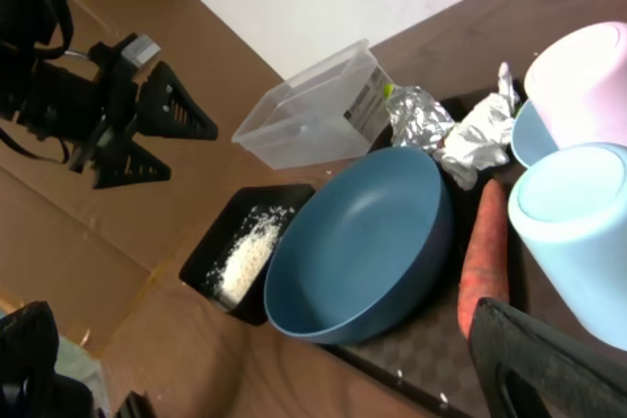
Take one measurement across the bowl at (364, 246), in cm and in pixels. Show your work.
Physical size ≈ 18.7 cm
Edges: (284, 331), (440, 175)
Size in pixels = √((440 - 284)² + (331 - 175)²) = 221 px
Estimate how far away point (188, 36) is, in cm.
105.6
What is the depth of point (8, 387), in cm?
8.1
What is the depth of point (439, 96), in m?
0.515
